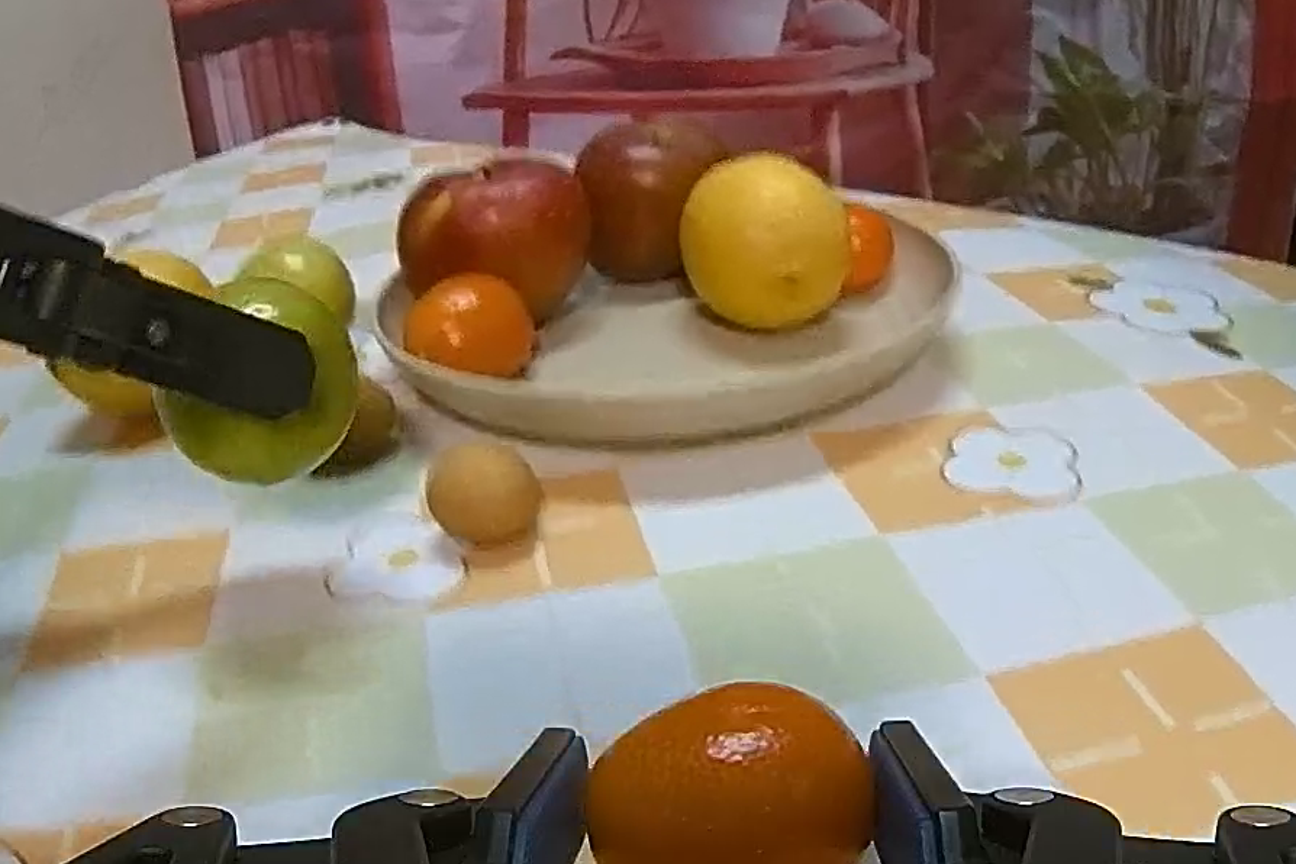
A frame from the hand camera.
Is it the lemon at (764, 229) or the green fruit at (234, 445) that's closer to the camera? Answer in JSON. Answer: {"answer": "green fruit"}
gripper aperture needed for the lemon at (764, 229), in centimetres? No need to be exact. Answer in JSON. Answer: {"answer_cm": 5}
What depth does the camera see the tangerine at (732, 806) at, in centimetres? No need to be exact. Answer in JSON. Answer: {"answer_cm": 13}
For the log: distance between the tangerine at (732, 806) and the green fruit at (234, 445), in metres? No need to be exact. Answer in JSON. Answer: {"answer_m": 0.14}
